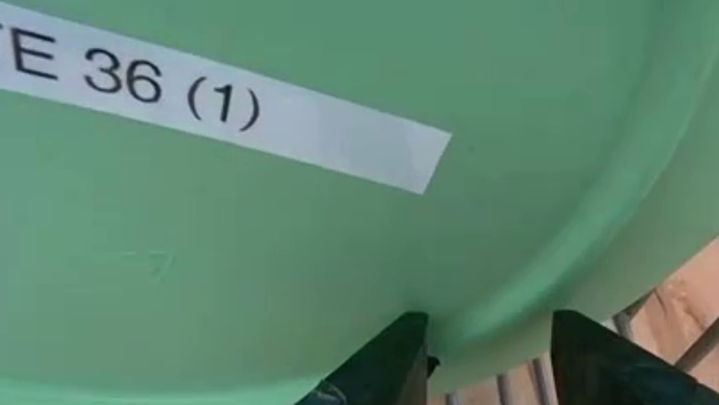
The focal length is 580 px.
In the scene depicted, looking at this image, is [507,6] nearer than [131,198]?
Yes

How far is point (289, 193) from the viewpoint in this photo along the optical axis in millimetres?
95

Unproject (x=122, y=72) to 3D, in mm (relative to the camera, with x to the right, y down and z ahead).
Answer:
(-33, -18, 87)

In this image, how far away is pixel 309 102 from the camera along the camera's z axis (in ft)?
0.284

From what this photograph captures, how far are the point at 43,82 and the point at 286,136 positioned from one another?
34 mm

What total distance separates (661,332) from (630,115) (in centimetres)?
15.5

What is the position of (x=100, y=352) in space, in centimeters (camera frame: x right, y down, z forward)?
(-4.8, 2.9, 11.5)

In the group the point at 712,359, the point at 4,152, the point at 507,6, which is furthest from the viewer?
the point at 712,359

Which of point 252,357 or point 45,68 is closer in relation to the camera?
point 45,68

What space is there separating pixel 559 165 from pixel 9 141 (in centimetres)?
8.3

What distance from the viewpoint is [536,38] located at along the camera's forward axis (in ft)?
0.251

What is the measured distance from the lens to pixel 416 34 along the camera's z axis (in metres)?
0.079

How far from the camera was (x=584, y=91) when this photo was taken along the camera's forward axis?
0.079 metres

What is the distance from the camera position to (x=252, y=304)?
0.107m

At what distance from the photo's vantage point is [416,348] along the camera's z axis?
0.285ft

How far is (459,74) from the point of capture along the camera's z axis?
0.266 feet

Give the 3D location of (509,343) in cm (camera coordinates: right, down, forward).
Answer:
(2.7, 2.6, 10.2)

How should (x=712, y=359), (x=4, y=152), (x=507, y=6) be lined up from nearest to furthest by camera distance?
(x=507, y=6)
(x=4, y=152)
(x=712, y=359)

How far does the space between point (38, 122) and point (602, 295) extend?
9.3 cm

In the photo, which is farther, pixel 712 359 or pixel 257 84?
pixel 712 359

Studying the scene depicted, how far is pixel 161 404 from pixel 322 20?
8.4cm

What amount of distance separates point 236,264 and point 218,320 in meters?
0.014

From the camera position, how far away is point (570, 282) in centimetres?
9.4
